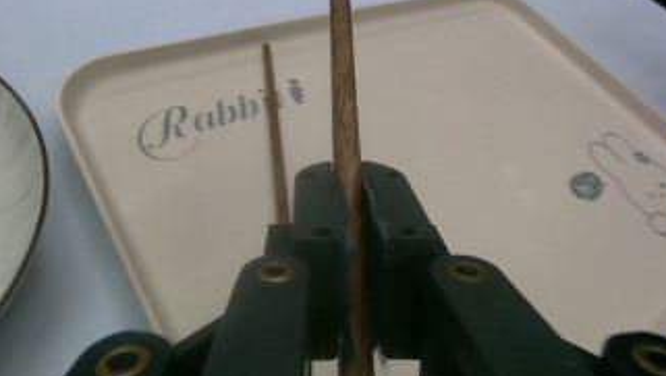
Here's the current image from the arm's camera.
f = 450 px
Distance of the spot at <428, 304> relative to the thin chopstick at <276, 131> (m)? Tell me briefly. Best guess: 0.178 m.
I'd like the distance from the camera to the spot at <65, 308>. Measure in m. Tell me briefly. Maybe 0.164 m.
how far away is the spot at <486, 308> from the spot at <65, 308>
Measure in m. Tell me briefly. Close to 0.160 m.
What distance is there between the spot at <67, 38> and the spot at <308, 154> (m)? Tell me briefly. Approximately 0.150 m.
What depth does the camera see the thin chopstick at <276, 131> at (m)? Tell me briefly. Its depth is about 0.240 m.
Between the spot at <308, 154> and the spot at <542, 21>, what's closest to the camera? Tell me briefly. Should be the spot at <308, 154>.
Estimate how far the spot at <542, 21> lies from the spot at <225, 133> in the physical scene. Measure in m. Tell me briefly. approx 0.302 m
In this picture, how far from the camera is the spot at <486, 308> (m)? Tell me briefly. Depth: 0.065 m.
